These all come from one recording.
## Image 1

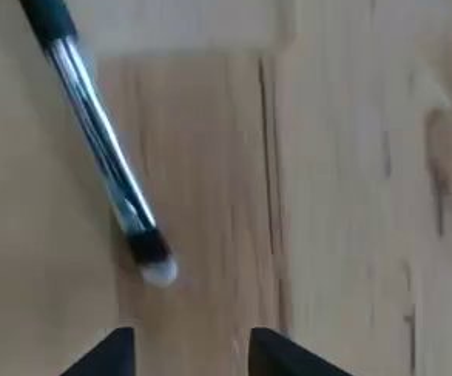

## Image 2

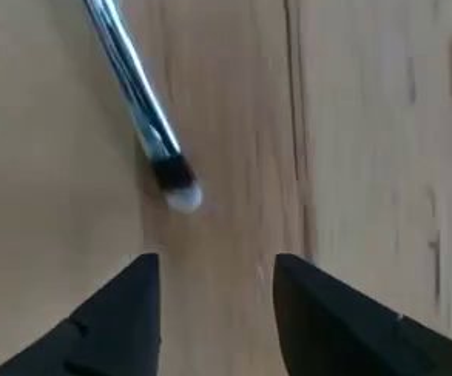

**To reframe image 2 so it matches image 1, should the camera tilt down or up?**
up

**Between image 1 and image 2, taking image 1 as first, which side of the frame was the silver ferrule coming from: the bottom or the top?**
the bottom

